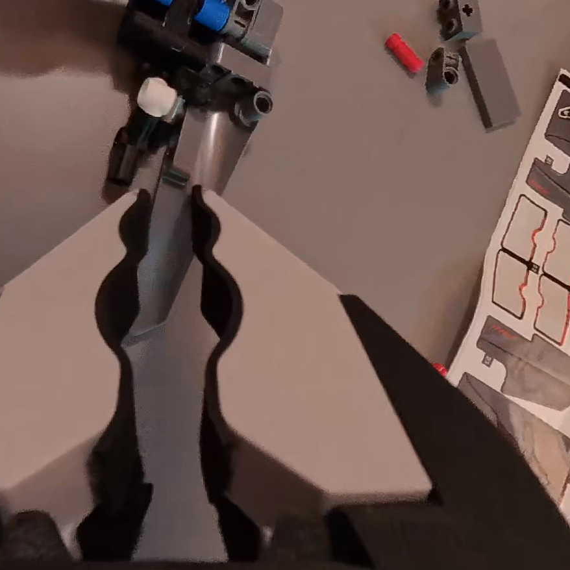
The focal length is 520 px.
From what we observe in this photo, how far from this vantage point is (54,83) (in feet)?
0.45

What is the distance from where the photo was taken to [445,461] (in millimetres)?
75

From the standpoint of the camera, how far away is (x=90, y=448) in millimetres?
66

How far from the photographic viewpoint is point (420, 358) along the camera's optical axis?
0.09 meters

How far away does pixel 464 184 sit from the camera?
209 mm

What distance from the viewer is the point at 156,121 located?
0.14 metres

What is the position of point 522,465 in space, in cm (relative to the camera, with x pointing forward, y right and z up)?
(7.7, 2.8, -2.2)

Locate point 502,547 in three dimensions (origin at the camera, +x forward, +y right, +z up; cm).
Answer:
(6.7, 2.2, -2.8)

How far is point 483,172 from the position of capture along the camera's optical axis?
0.21 m

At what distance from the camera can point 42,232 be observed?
13.5cm

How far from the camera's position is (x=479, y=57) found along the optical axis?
21.1 cm

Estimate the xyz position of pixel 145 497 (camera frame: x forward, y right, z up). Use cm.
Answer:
(14.8, -4.2, -5.9)
